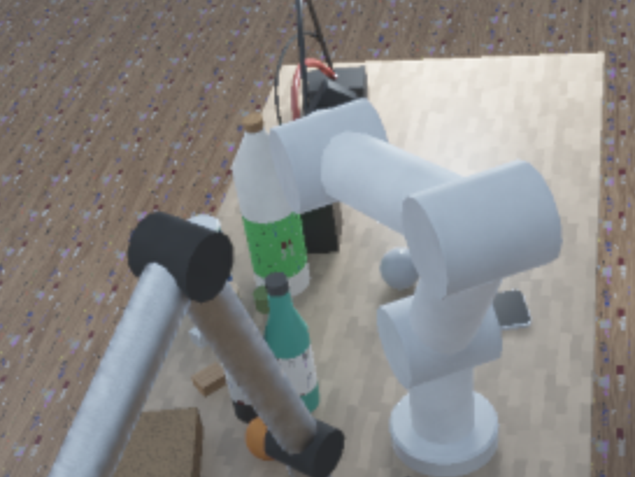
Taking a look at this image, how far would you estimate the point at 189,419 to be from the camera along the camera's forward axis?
4.586ft

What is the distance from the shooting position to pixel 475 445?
1.329 m

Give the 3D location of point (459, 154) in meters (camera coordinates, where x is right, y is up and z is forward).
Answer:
(0.248, 0.147, 1.892)

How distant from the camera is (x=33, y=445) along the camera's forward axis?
2.401 meters

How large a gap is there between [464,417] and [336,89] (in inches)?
17.48

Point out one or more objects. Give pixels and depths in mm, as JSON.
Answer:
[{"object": "bottle", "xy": [268, 210], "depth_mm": 1537}]

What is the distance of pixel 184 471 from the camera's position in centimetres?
132.7

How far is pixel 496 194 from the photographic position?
0.988 m

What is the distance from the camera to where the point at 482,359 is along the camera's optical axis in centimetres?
124.6

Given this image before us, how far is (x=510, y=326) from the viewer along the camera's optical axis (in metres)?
1.529

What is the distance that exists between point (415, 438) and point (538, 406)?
183mm

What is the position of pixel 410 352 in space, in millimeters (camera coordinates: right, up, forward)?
(107, -133, 1208)

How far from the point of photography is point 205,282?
895mm

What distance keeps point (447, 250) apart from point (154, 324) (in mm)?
284
